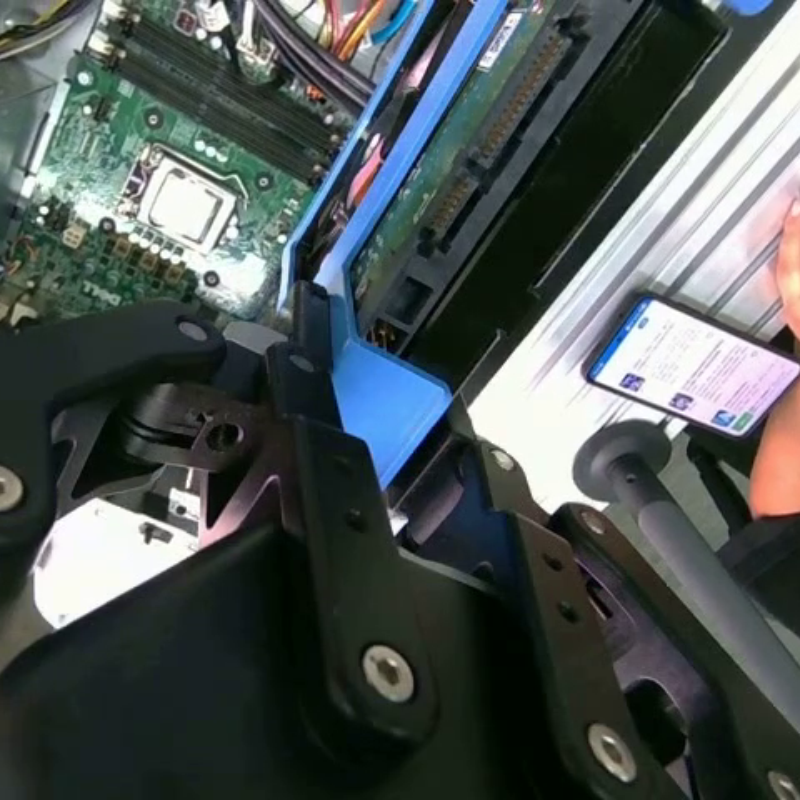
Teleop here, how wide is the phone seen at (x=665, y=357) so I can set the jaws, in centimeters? Approximately 7.9 centimeters.
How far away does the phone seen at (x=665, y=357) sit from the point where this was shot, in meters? It's about 0.490 meters away.
